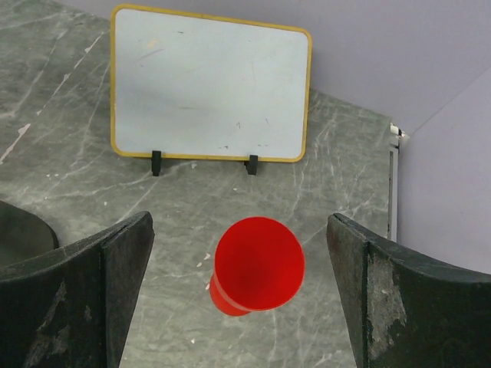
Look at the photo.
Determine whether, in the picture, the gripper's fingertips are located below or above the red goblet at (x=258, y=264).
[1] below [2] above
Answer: 2
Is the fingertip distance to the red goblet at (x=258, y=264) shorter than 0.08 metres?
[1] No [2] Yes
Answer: 1
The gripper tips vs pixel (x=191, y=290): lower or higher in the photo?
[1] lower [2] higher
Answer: 2
